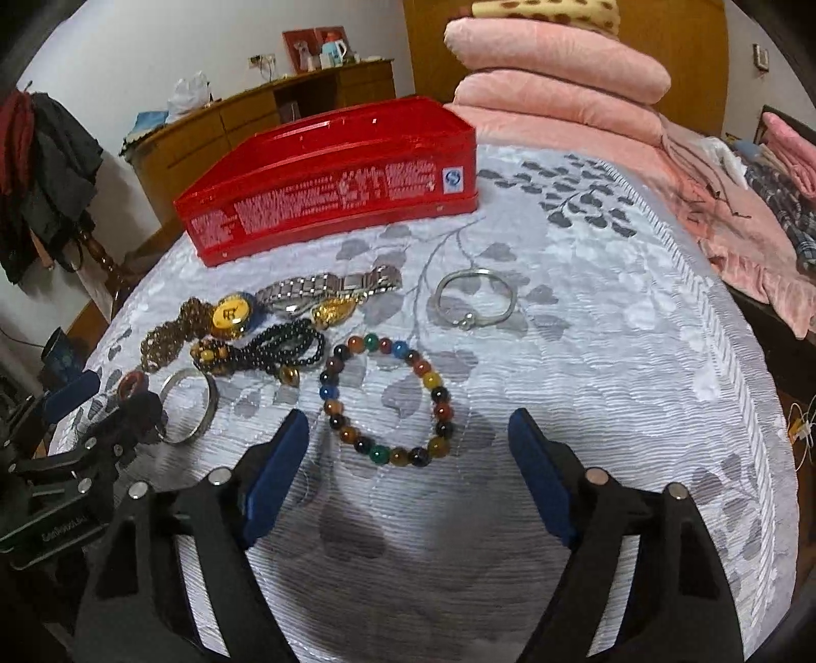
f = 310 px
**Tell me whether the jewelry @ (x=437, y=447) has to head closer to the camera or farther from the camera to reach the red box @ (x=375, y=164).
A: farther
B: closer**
A

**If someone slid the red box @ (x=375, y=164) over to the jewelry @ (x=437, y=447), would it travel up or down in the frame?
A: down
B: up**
A

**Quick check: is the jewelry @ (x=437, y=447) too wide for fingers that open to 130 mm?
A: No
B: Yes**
A

